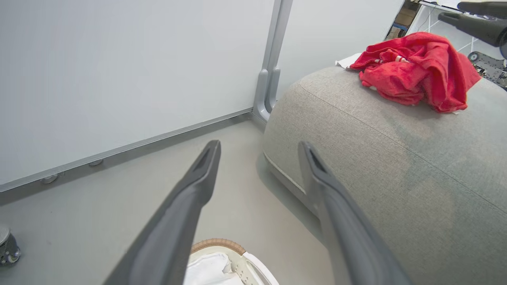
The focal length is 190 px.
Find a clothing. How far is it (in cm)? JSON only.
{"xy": [416, 67], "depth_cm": 33.4}
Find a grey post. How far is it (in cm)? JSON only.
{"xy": [271, 79], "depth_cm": 76.8}
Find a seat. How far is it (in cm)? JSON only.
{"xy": [376, 158], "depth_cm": 33.3}
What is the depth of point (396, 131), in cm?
33.2
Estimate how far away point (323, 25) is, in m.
0.78
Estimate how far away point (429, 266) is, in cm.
30.4
